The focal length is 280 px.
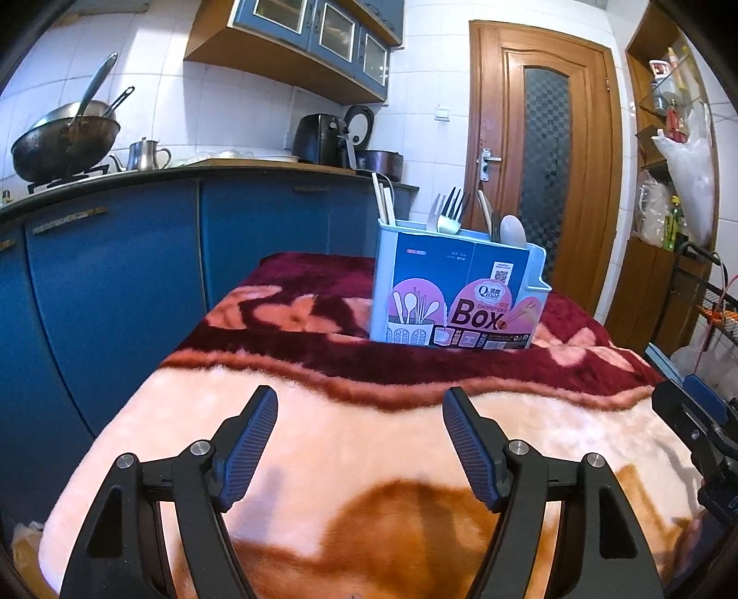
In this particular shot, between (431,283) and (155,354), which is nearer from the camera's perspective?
(431,283)

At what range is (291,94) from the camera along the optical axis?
1.087 meters

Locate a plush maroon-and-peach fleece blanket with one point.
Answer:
(369, 443)

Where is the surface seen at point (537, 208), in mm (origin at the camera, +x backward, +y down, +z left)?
(-1184, -544, -890)

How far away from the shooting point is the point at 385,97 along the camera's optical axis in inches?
51.19

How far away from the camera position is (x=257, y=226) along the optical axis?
655 mm

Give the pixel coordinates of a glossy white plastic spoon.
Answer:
(513, 231)

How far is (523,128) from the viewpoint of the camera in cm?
104.3

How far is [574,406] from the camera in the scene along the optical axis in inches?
7.35

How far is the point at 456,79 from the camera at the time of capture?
3.615 feet

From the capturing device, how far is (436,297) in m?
0.247

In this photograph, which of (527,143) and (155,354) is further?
(527,143)

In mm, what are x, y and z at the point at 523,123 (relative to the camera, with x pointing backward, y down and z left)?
(-1033, -977, -817)

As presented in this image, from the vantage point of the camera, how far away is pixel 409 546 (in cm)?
10.0

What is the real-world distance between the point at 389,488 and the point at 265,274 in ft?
1.242

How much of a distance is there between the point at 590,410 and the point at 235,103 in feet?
4.644

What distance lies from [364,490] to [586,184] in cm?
161.0

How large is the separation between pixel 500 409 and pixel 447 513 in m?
0.099

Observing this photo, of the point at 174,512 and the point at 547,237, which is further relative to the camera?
the point at 547,237
